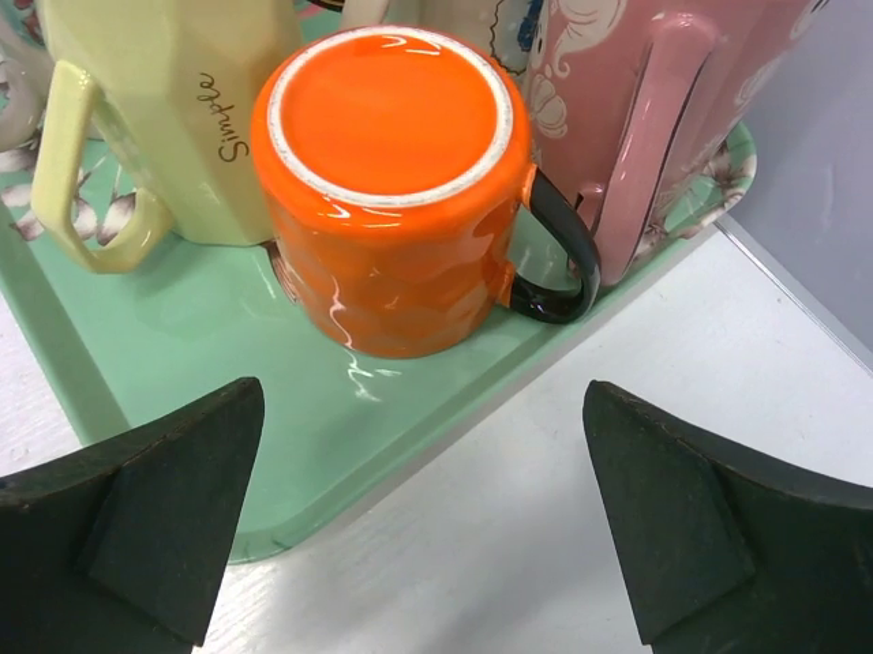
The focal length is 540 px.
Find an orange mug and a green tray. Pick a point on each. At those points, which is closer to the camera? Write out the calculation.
Orange mug: pixel (396, 169), depth ≈ 14.8 cm
Green tray: pixel (138, 344), depth ≈ 21.2 cm
Depths: 14.8 < 21.2
Closer to the camera: orange mug
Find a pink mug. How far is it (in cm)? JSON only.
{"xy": [637, 85], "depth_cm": 16.6}
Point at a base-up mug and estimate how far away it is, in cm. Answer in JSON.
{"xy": [168, 74], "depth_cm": 15.9}
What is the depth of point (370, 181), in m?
0.146
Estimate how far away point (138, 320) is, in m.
0.217
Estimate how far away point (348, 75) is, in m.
0.161
